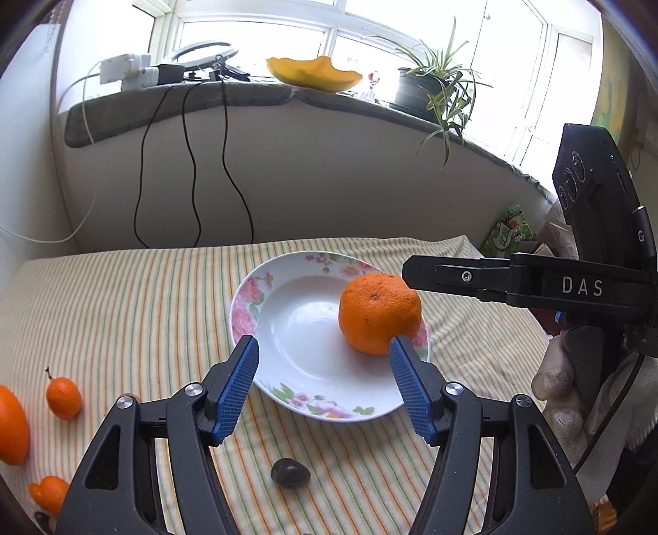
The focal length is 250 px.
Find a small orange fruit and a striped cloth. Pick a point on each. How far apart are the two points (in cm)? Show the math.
Small orange fruit: pixel (378, 309), depth ≈ 19.0 cm
Striped cloth: pixel (138, 322), depth ≈ 18.9 cm
Difference across the image ≈ 21.8 cm
Depth difference = 19.0 - 18.9 = 0.1 cm
Straight-line distance = √(difference across the image² + depth difference²) = √(21.8² + 0.1²) = 21.8 cm
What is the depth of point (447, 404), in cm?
6.9
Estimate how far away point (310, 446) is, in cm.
15.3
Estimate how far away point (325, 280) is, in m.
0.266
